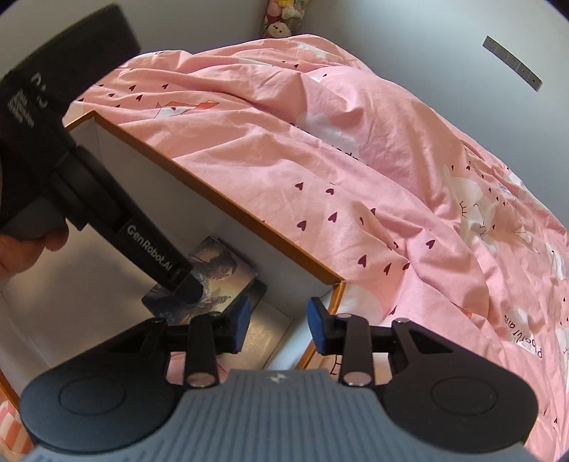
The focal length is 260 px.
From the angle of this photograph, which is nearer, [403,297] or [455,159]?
[403,297]

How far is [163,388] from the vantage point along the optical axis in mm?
50

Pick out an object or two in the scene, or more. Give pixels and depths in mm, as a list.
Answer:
- card box [217,273]: 217 mm

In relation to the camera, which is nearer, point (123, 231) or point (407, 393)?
point (407, 393)

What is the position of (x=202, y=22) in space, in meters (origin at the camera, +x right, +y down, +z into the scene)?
(-0.468, -1.313, 1.162)

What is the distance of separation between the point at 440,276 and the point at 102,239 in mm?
414

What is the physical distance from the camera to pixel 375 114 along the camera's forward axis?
1.334 feet

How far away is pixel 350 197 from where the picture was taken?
32.2 cm

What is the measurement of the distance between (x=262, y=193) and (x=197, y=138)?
5.54 inches

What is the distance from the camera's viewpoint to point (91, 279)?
9.15 inches

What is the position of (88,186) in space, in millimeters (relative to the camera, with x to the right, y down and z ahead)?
(-74, -21, 82)

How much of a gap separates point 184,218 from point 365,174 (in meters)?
0.28

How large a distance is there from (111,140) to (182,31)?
4.861 ft

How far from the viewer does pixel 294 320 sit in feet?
0.86

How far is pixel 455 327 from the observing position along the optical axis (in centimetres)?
21.5

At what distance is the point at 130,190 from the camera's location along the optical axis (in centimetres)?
27.1

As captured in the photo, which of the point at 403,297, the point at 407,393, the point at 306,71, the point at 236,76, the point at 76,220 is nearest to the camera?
the point at 407,393

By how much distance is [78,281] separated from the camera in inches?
8.88
